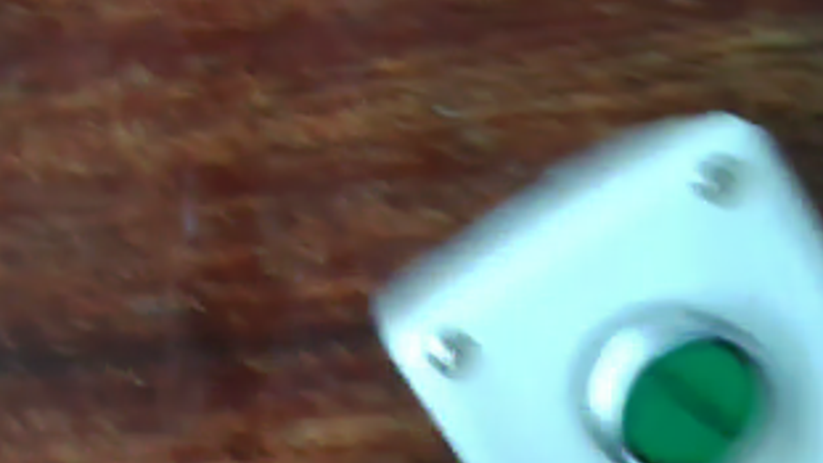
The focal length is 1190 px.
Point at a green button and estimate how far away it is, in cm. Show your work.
Location: (697, 392)
Edges: (636, 379), (750, 436)
Size in pixels = √((750 − 636)² + (436 − 379)²) = 127 px
True size ≈ 2.0 cm
Depth = focal length × true size ÷ size in pixels = 1190 × 2.0 ÷ 127 = 18.7 cm
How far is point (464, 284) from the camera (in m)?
0.204
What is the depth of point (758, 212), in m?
0.199
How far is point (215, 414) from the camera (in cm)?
28.1
